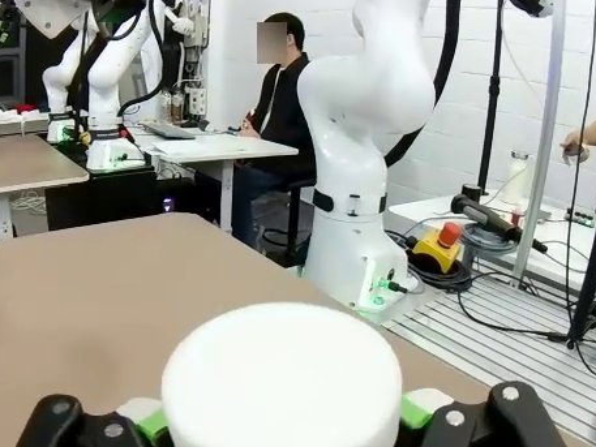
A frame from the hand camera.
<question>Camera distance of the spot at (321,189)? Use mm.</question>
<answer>~721 mm</answer>
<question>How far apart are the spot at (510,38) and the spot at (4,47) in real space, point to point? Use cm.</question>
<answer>~402.9 cm</answer>
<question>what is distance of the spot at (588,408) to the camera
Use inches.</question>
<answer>~20.4 in</answer>
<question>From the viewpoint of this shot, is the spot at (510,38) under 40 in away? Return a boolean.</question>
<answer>false</answer>
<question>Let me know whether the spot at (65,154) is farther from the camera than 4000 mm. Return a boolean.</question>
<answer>false</answer>
